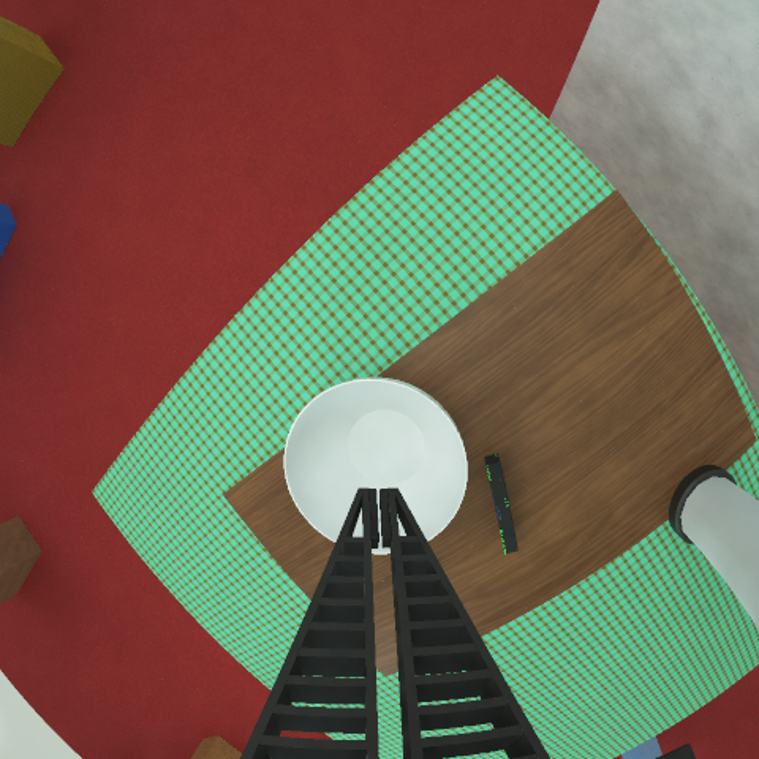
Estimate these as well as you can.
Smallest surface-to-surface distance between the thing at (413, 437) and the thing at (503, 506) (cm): 3.0
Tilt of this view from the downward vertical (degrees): 12
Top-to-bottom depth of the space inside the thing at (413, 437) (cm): 7.3
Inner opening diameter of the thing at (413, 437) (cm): 15.5
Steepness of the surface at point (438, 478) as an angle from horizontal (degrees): 48
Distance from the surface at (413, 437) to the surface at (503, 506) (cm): 11.2
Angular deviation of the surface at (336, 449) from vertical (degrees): 50
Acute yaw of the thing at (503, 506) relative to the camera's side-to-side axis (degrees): 74
